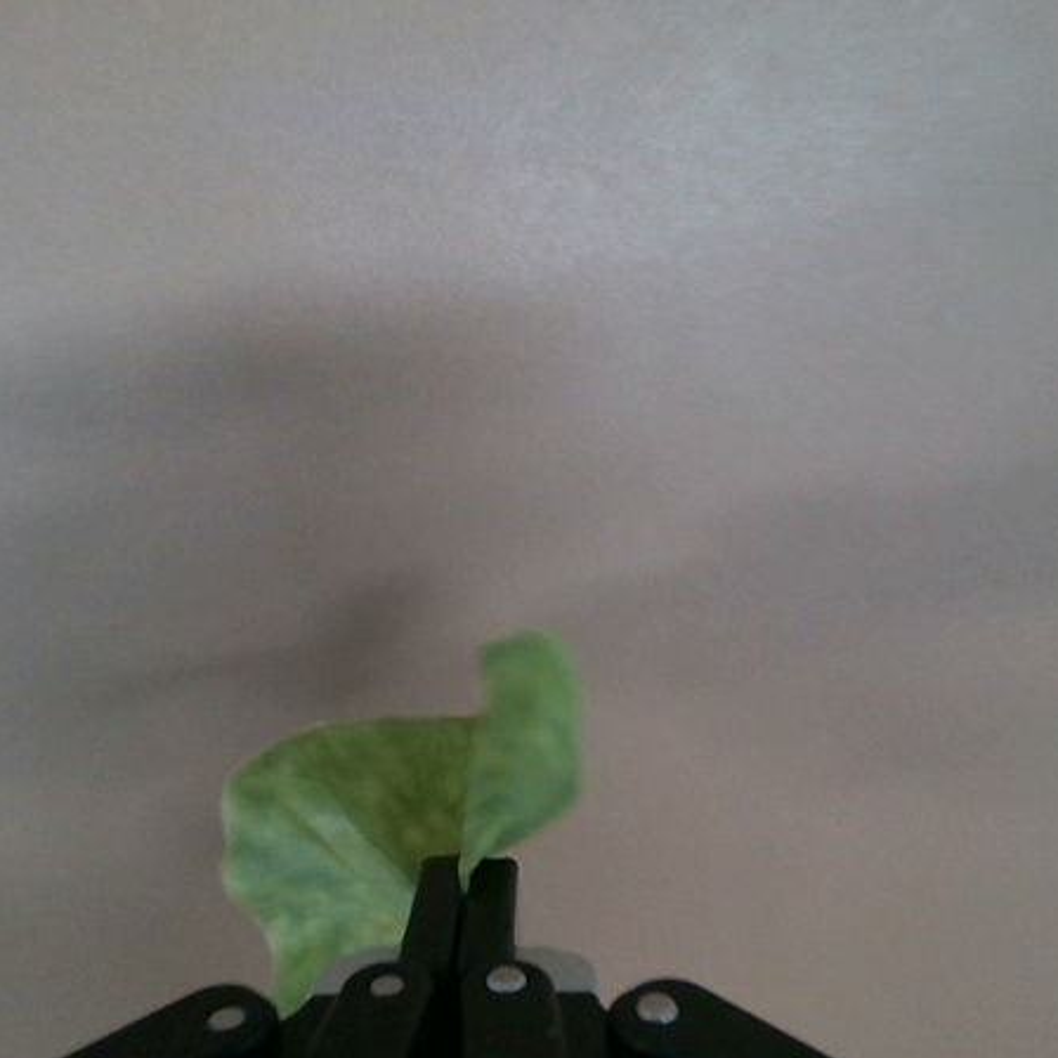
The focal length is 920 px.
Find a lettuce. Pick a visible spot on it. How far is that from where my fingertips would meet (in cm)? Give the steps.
Where the fingertips would meet: pixel (470, 903), depth ~ 16.4 cm
Lettuce: pixel (395, 815), depth ~ 17.1 cm
Ahead = object depth - fingertip depth = 17.1 - 16.4 = 0.7 cm
Right of the fingertips ~ -1.4 cm
Down from the fingertips ~ -1.4 cm
Straight-line distance = sqrt(ahead**2 + right**2 + down**2) = sqrt(0.7**2 + (-1.4)**2 + (-1.4)**2) = 2.1 cm
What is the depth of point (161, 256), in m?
0.248
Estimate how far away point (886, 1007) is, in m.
0.338
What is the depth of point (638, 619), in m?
0.285
